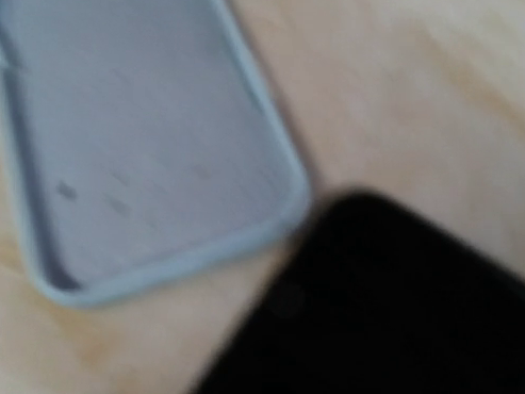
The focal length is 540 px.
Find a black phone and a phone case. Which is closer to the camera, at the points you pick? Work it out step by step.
Black phone: at (390, 356), depth ~ 13.2 cm
Phone case: at (156, 167), depth ~ 15.7 cm
Compare the depths: 13.2 < 15.7
Answer: black phone
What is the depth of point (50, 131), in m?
0.163
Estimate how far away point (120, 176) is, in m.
0.156
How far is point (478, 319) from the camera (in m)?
0.134
